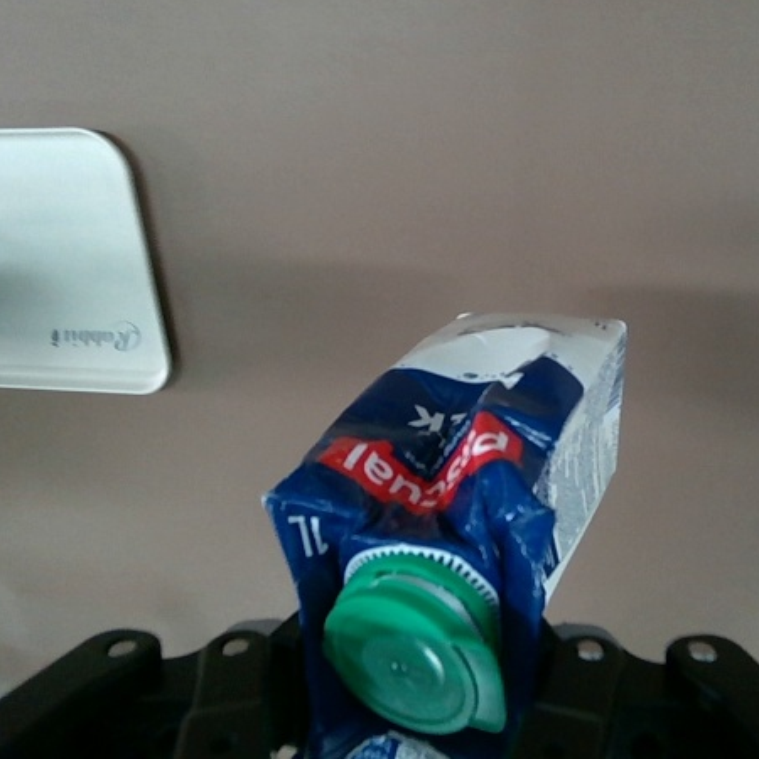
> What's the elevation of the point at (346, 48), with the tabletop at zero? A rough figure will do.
0 inches
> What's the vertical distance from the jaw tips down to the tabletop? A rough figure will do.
14 inches
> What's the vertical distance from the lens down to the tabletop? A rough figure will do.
19 inches
